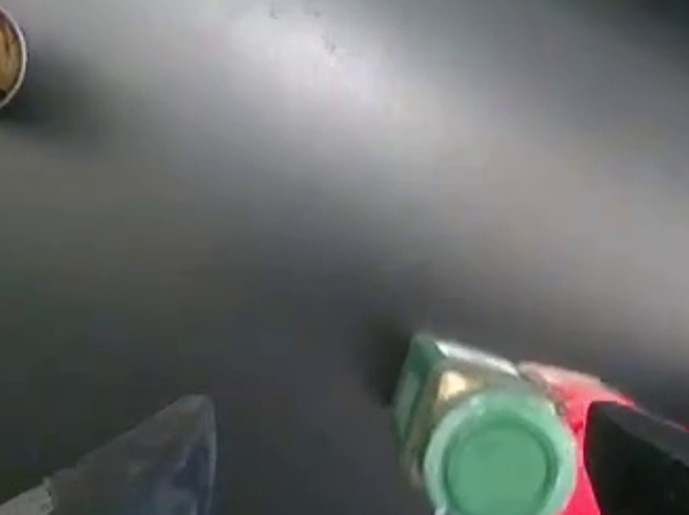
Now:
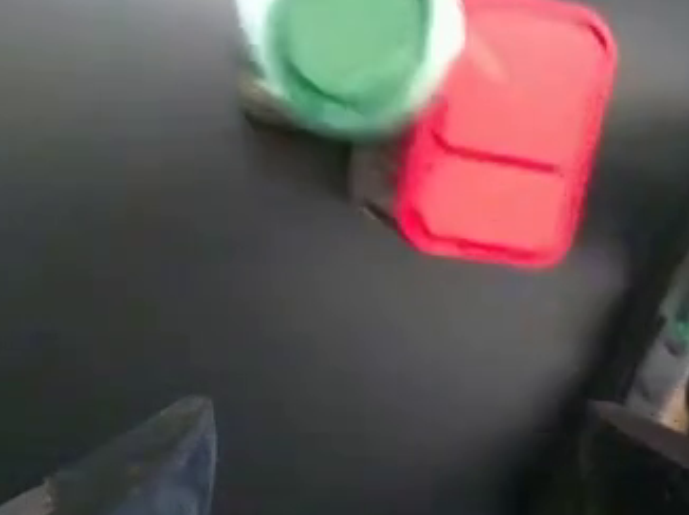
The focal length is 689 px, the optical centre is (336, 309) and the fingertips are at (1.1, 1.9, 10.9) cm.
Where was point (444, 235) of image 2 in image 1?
out of view
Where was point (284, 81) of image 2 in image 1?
[447, 506]
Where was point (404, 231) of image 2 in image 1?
out of view
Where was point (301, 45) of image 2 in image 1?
[462, 485]
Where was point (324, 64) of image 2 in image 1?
[477, 498]
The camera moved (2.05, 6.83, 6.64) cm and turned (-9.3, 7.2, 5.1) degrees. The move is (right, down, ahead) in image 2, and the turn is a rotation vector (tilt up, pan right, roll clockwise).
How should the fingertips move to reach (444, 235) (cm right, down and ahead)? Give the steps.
Same point in image 1: out of view, so can't triangulate
Depth by eye: about 17.8 cm
Right of the camera = (x - centre x) * depth / focal length = (444 - 336) * 17.8 / 689 = 2.8 cm
Down from the camera = (y - centre y) * depth / focal length = (235 - 309) * 17.8 / 689 = -1.9 cm
From the fingertips = (right, down, depth) - fingertips = (2.8, -1.9, 17.8) - (1.1, 1.9, 10.9) = (1.7, -3.8, 6.9) cm
Between the fingers? no
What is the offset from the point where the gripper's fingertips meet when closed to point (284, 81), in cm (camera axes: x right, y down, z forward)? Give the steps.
Same point in image 1: (447, 506)
Lens distortion: small
Corrected for the turn = (447, 506) rotated by (9.3, -7.2, -5.1) degrees = (369, 381)
Disparity in y = 381 - 81 = 300 px
Pixels from centre = 381 - 309 = 72 px
Depth = (focal length * move down - pixels from centre * move ahead) / disparity = (689 * 6.83 - 72 * 6.64) / 300 = (4705.87 - 478.08) / 300 = 4227.79 / 300 = 14.1 cm
Right of the camera = (x - centre x) * depth / focal length = (284 - 336) * 14.1 / 689 = -1.1 cm
Down from the camera = (y - centre y) * depth / focal length = (81 - 309) * 14.1 / 689 = -4.7 cm
From the fingertips = (right, down, depth) - fingertips = (-1.1, -4.7, 14.1) - (1.1, 1.9, 10.9) = (-2.2, -6.6, 3.2) cm
Between the fingers? no
